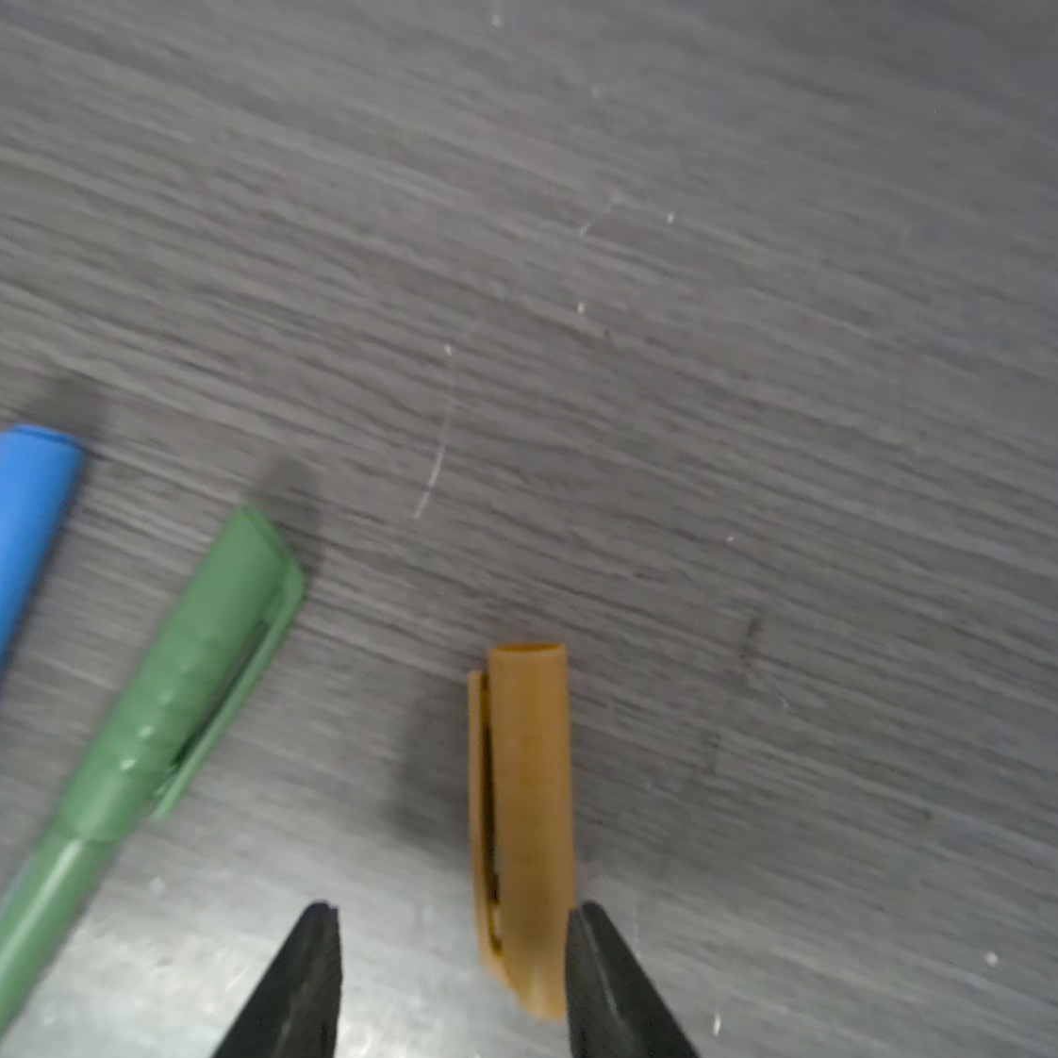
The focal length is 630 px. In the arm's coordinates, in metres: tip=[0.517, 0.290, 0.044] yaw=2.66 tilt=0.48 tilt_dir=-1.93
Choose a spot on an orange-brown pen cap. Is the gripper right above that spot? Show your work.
Orange-brown pen cap: pixel (528, 802)
Spot straight below the gripper: (456, 870)
Offset right in the image: about 0.012 m
Offset up in the image: about 0.015 m
Image right, in the arm's axes = (cos(yaw), sin(yaw)) = (cos(2.66), sin(2.66)) = (-0.886, 0.463)
Image up, in the arm's axes = (-sin(yaw), cos(yaw)) = (-0.463, -0.886)
Move = offset right * image right + offset up * image up = 0.012 * (-0.886, 0.463) + 0.015 * (-0.463, -0.886) = (-0.018, -0.008) m
New position = tip + move = (0.517, 0.290) + (-0.018, -0.008) = (0.499, 0.282) m
Distance to move = sqrt((-0.018)^2 + (-0.008)^2) = 0.01970 m
Lined up (within 0.02 m)? 0.01970 < 0.02, so yes
